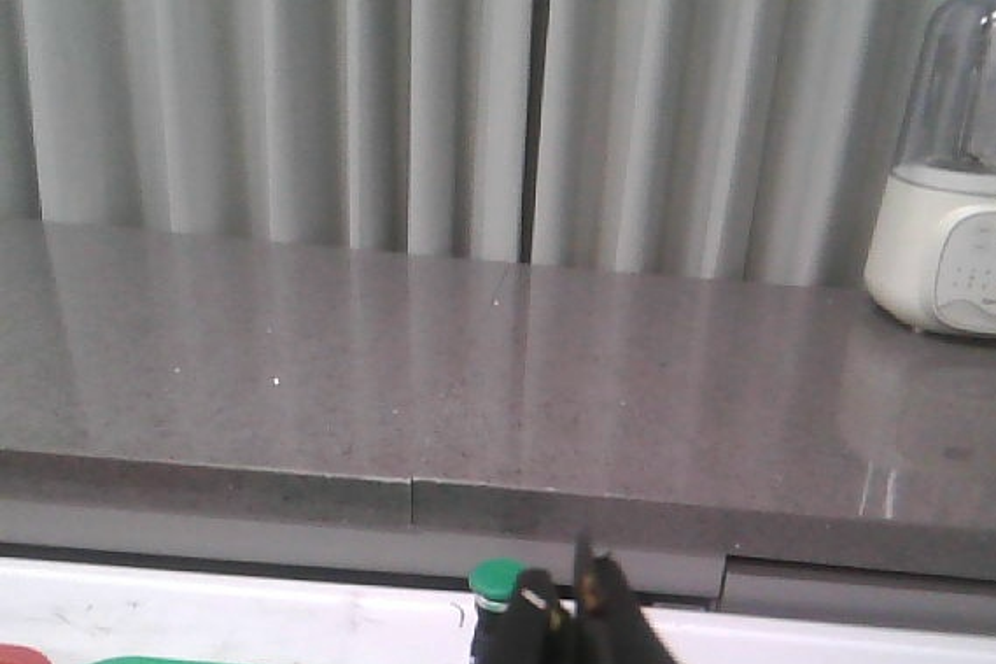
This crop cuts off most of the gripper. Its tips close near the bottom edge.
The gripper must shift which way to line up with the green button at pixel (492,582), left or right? Left.
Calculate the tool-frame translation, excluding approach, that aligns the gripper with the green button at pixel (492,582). Left 4.4 centimetres, then down 22.0 centimetres.
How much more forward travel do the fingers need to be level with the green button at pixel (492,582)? 35.5 centimetres.
